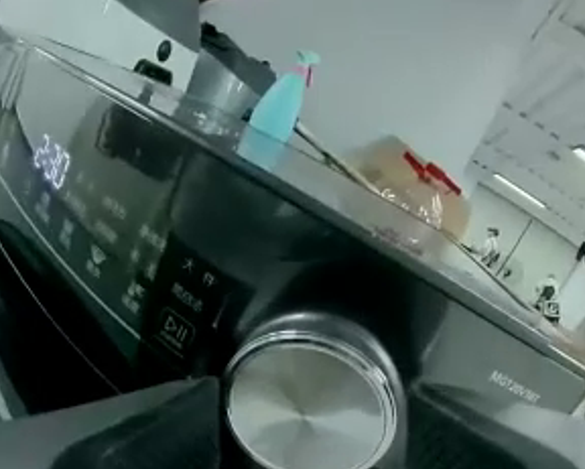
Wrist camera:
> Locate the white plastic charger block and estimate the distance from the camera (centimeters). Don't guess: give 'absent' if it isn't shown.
absent
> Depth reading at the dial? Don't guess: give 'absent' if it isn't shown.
It's about 9.7 centimeters away.
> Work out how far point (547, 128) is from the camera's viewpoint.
I'd say 307.9 centimeters.
